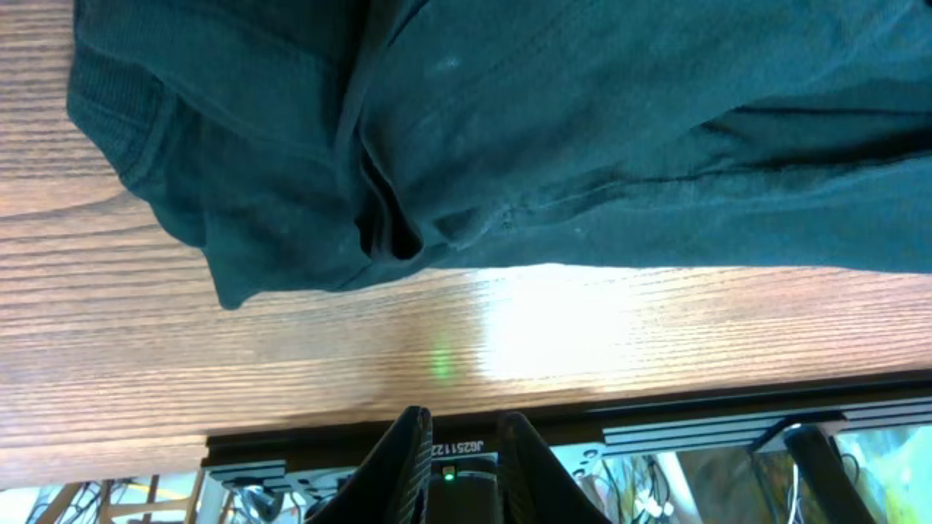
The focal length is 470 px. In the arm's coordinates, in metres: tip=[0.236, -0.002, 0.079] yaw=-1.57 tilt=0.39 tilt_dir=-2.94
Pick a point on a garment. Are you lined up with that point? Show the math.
Garment: pixel (357, 143)
Where the gripper would land: (445, 194)
Gap right in the image: about -0.024 m
Gap up in the image: about 0.015 m
Image right, in the arm's axes = (cos(yaw), sin(yaw)) = (cos(-1.57), sin(-1.57)) = (0.001, -1.000)
Image up, in the arm's axes = (-sin(yaw), cos(yaw)) = (1.000, 0.001)
Move = gap right * image right + gap up * image up = -0.024 * (0.001, -1.000) + 0.015 * (1.000, 0.001) = (0.015, 0.024) m
Goal = tip + move = (0.236, -0.002) + (0.015, 0.024) = (0.251, 0.022) m
Distance to move = sqrt(0.015^2 + 0.024^2) = 0.028 m
Lined up (within 0.02 m)? 0.028 >= 0.02, so no
